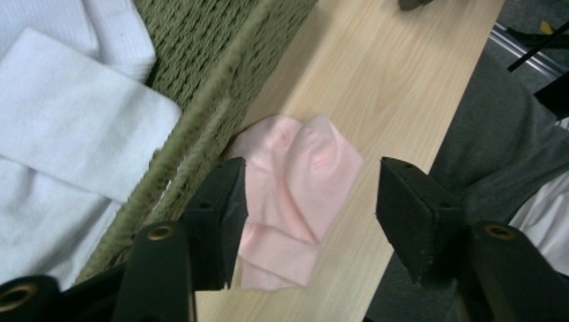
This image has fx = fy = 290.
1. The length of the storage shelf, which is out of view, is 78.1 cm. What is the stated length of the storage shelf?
78.1 cm
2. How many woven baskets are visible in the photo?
One basket
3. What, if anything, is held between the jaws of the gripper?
Nothing is being held
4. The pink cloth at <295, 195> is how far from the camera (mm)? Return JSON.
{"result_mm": 215}
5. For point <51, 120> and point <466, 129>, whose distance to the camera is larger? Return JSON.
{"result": "point <466, 129>"}
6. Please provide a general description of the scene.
A black gripper with open jaws is positioned above a light wooden surface on which a pink piece of fabric lies. To the left stands a green woven basket containing white fabric items. Dark and white fabric is visible beyond the surface on the right.
